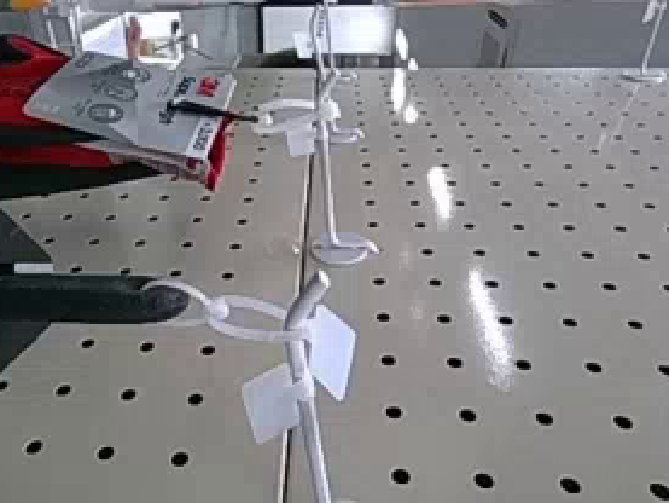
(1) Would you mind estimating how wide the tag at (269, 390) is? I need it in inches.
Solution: 0.5
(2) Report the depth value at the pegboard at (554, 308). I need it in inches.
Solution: 10.0
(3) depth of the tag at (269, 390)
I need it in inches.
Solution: 4.7
